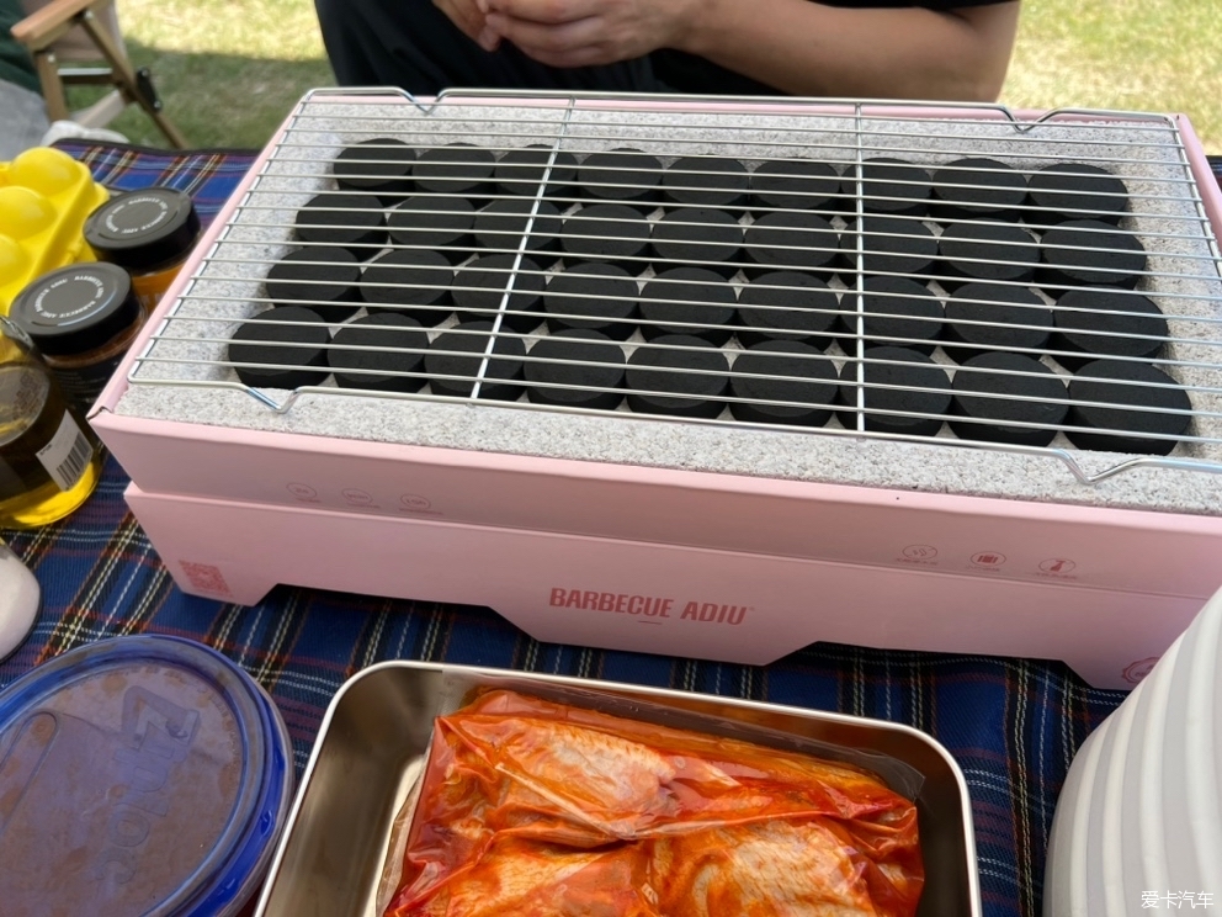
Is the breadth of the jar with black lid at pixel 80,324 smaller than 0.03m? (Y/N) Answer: N
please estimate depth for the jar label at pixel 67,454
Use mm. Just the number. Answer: 575
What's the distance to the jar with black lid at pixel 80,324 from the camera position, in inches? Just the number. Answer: 21.6
